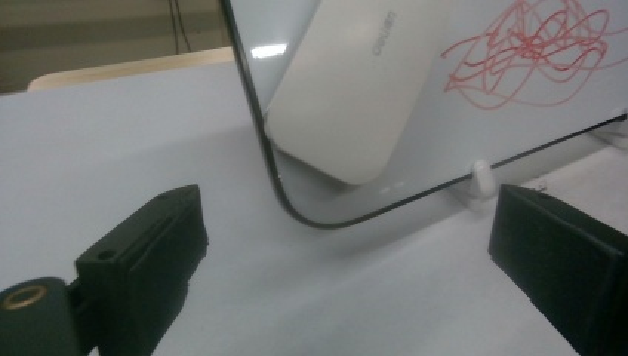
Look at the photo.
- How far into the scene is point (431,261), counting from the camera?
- 0.190 metres.
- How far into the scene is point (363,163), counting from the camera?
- 0.150 metres.
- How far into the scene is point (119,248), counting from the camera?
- 0.062 metres.
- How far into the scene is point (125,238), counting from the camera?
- 0.066 metres.
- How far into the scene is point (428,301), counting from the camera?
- 0.173 metres.
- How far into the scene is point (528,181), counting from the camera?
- 0.241 metres.
